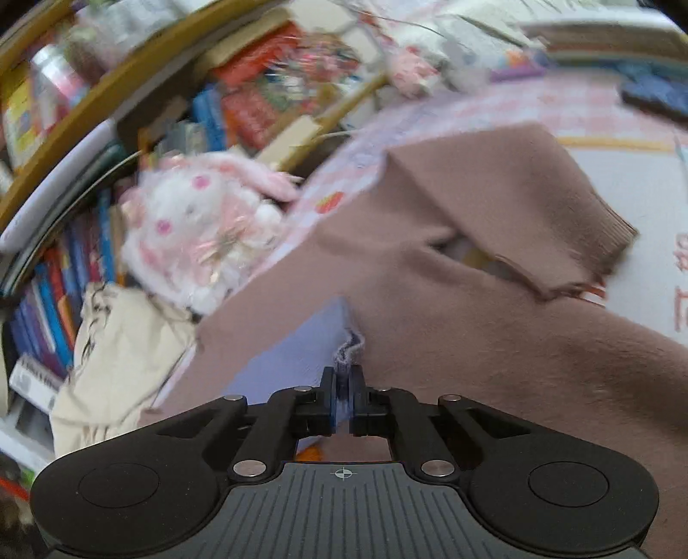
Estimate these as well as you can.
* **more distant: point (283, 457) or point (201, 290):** point (201, 290)
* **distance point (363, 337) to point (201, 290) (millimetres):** 231
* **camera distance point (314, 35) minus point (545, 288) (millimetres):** 317
